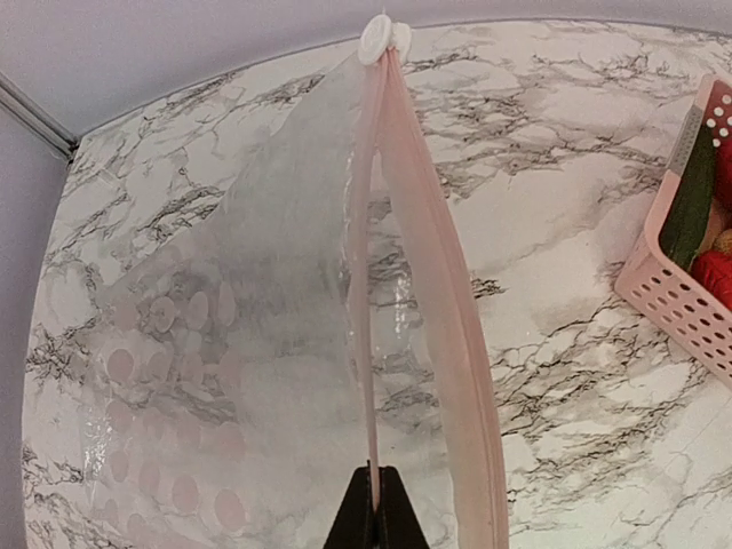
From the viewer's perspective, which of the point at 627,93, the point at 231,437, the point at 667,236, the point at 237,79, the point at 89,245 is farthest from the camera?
the point at 237,79

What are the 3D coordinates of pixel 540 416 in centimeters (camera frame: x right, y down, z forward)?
(11.3, 9.1, 23.4)

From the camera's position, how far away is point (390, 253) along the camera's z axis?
294 mm

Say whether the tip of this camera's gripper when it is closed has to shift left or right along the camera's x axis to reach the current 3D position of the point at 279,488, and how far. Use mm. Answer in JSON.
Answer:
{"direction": "left", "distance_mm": 70}

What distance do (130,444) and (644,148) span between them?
21.40 inches

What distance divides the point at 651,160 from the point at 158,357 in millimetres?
479

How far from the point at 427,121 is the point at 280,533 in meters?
0.363

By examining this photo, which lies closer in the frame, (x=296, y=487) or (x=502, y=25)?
(x=296, y=487)

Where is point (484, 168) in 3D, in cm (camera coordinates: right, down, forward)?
(9.2, -9.4, 30.2)

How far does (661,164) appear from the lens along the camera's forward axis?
10.72 inches

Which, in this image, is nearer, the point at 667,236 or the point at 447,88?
the point at 667,236

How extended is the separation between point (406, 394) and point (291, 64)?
37.8cm

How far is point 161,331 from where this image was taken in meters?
0.314

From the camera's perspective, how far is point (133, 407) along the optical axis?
296 mm

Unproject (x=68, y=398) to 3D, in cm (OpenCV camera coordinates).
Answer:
(-33.0, 12.6, 31.5)

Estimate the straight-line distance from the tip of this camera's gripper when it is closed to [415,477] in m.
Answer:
0.167

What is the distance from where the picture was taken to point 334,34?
405mm

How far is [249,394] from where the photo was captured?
0.279 meters

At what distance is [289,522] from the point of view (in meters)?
0.242

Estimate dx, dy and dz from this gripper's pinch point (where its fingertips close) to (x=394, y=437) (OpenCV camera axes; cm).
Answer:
(1.3, 5.3, 15.7)

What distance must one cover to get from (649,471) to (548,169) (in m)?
0.249

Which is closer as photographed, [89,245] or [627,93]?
[627,93]

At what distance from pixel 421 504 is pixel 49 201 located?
68.0 cm

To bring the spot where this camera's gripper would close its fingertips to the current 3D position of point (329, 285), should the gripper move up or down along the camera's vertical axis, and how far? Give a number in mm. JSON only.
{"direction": "up", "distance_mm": 51}

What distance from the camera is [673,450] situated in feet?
0.665

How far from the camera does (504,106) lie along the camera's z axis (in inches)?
12.61

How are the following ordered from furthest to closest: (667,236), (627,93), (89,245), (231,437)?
1. (89,245)
2. (627,93)
3. (231,437)
4. (667,236)
